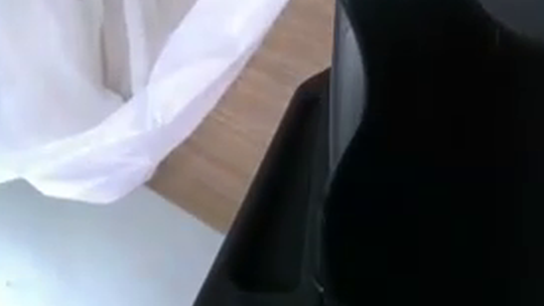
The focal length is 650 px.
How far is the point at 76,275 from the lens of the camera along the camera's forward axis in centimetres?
159.9

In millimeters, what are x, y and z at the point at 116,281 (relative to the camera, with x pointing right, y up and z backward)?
(-332, -279, -1523)

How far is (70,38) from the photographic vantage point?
34.3cm

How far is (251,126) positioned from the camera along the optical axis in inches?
11.51

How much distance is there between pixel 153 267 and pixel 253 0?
1282 mm

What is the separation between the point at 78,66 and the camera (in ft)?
1.13

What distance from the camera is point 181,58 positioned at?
0.759 ft

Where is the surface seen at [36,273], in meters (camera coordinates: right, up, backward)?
(-0.550, -0.285, -1.688)

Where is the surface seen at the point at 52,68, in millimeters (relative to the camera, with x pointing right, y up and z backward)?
(-104, 42, -335)

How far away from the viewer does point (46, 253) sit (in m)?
1.66

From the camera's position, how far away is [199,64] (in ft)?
0.77

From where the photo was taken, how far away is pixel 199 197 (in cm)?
31.6

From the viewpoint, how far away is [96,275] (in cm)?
155.8

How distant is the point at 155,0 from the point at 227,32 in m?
0.10
